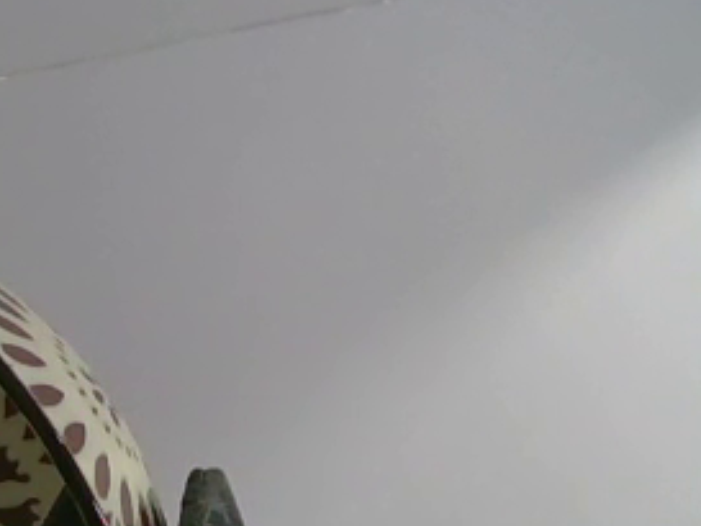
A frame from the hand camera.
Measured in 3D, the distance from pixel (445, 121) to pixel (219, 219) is 168 mm.
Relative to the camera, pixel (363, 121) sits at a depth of 629 mm.
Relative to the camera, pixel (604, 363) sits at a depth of 654 mm.
